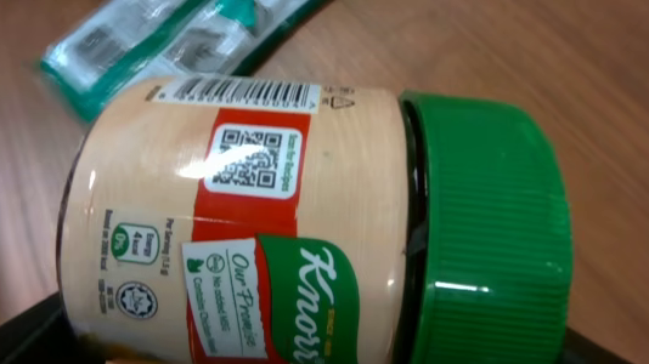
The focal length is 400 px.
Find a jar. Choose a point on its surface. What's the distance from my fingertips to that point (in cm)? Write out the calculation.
Where the fingertips would meet: pixel (288, 291), depth ≈ 9.5 cm
Jar: pixel (310, 225), depth ≈ 6.0 cm
Ahead = object depth - fingertip depth = 6.0 - 9.5 = -3.5 cm
Right of the fingertips ≈ 0.3 cm
Down from the fingertips ≈ -2.3 cm
Straight-line distance = √(ahead² + right² + down²) = √((-3.5)² + 0.3² + (-2.3)²) = 4.2 cm
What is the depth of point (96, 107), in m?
0.28
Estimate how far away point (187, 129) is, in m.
0.07
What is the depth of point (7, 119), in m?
0.30
